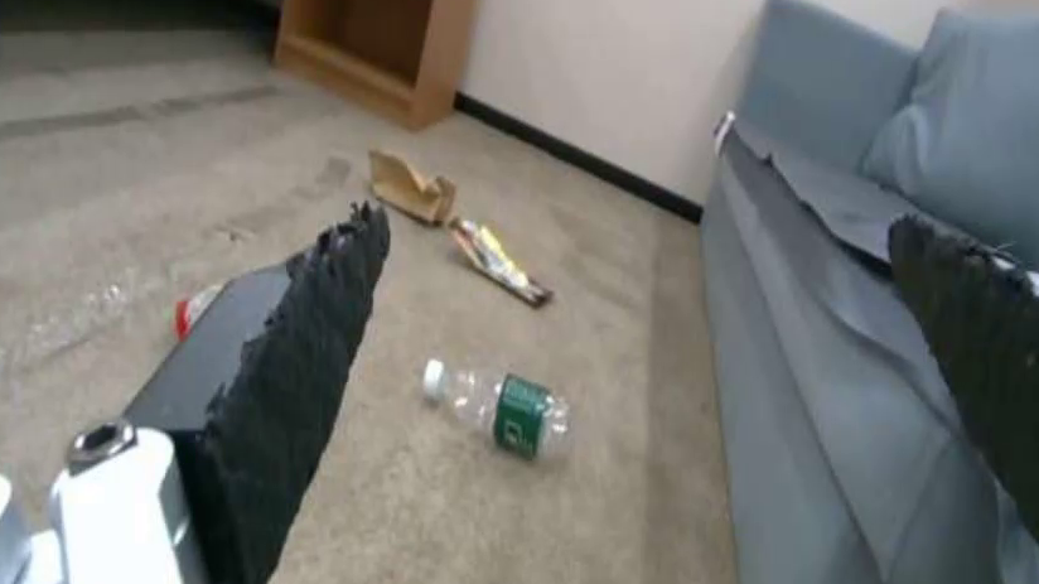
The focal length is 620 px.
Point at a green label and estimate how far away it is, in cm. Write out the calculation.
Position in the image: (523, 399)
Edge pixels: (496, 411), (542, 421)
Apparent size = √((542 - 496)² + (421 - 411)²) = 47 px
Real size ≈ 5.6 cm
Distance = focal length × real size / apparent size = 620 × 5.6 / 47 = 73.9 cm
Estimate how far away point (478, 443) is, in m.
0.73
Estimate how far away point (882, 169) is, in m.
1.57
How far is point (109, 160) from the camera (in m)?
0.91
